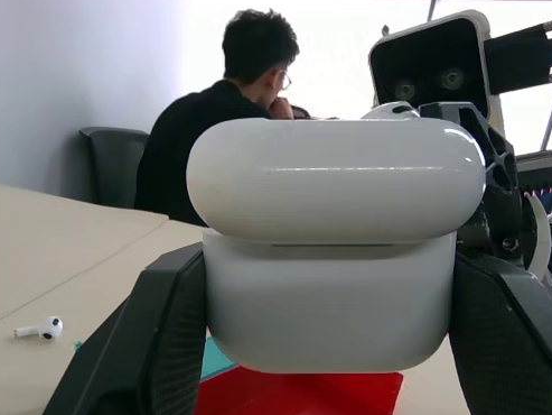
[request] I'd like the distance from the camera to the spot at (344, 325).
[reply] Estimated at 8.5cm.
[request] I'd like the distance from the camera to the spot at (250, 212).
[reply] Estimated at 7.9cm.
[request] I'd like the distance from the camera to the spot at (336, 326).
[reply] Estimated at 8.6cm.
[request] I'd like the distance from the camera to the rounded glossy white plastic case seen at (334, 256).
[reply] Estimated at 8.5cm.
